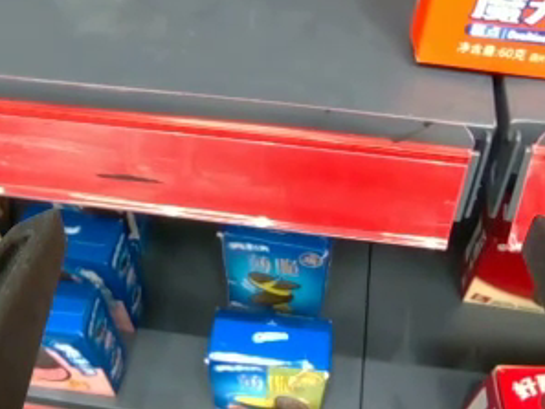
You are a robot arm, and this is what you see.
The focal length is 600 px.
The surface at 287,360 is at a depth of 46 cm.
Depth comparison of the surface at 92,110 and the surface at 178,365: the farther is the surface at 178,365.
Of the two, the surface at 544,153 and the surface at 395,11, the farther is the surface at 395,11.
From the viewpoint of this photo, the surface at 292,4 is 26 cm away.
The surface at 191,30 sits 25 cm from the camera.
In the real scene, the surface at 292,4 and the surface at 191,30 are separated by 4 cm, point to point.
